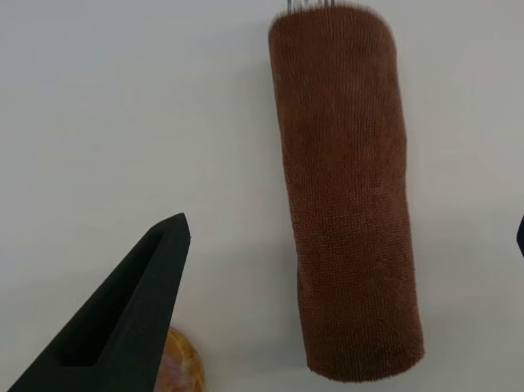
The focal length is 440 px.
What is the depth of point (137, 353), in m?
0.084
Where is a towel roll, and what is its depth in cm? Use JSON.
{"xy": [348, 194], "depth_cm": 19.7}
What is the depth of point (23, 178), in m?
0.256
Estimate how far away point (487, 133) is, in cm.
23.7
